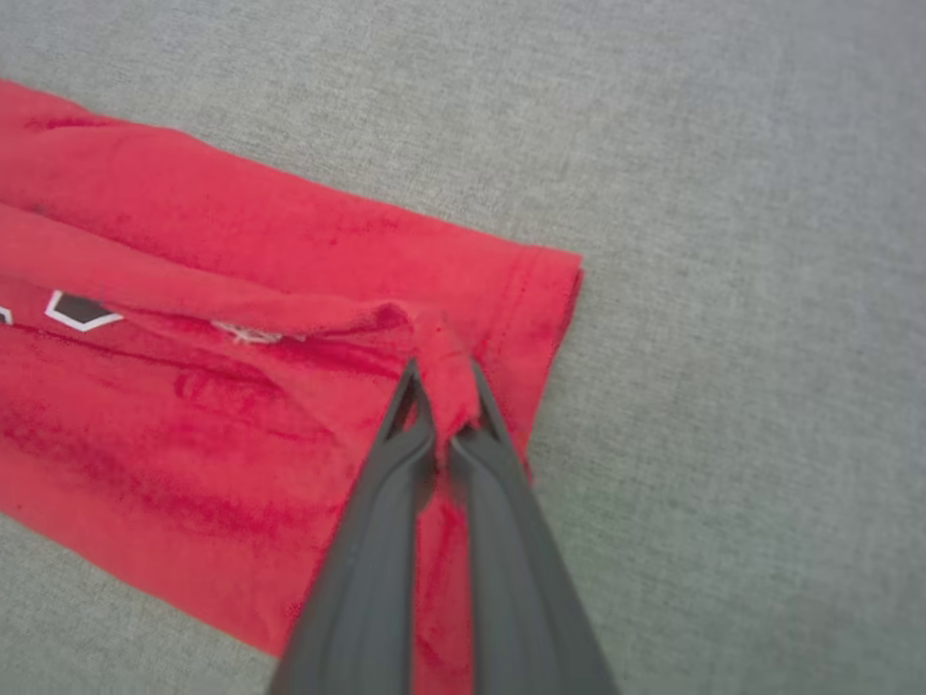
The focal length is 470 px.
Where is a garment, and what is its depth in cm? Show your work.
Position in the image: (196, 300)
Endpoints: (71, 547), (202, 144)
Span in the image = √((202 - 71)² + (547 - 144)²) = 424 px
Real span ≈ 13.7 cm
Distance from the camera = focal length · real span / span in the image = 470 · 13.7 / 424 = 15.2 cm
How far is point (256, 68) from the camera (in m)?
0.18
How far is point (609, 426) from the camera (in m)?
0.14
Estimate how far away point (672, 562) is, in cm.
12.9
